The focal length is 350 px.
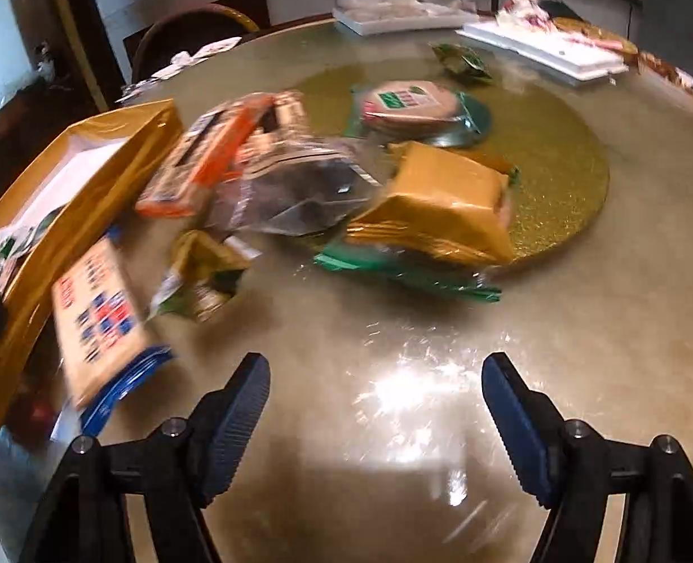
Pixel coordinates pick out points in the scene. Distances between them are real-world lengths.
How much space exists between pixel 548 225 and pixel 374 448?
0.16 meters

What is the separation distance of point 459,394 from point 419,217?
91 millimetres

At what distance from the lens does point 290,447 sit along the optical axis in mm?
156

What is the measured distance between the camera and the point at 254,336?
0.20 m

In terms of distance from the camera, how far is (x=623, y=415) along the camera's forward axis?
13.0 centimetres

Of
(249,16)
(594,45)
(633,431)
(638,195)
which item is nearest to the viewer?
(633,431)

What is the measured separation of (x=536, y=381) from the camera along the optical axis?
154 millimetres

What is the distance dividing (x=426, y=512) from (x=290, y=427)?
7.8cm

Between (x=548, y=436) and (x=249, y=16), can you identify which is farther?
(x=249, y=16)

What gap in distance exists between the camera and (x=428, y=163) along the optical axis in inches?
5.61

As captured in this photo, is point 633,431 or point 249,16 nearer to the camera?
point 633,431

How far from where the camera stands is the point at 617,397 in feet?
0.45

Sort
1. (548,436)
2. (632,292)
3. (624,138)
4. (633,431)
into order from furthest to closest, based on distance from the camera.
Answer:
(624,138), (632,292), (633,431), (548,436)

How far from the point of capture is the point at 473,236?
0.409ft

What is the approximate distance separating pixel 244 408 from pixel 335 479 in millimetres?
78

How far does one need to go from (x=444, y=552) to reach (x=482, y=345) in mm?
109

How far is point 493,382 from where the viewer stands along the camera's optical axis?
102mm

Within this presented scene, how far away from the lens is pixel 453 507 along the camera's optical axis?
12.7 cm

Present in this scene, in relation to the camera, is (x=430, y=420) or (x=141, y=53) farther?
(x=141, y=53)

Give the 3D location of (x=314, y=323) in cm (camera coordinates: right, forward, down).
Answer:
(-1.8, 19.5, 2.4)

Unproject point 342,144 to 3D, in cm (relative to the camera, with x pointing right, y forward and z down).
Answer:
(-0.3, 17.7, -7.3)

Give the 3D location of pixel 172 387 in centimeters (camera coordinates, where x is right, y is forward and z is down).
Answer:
(-10.5, 18.2, 6.3)

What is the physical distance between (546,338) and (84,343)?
9.71 inches
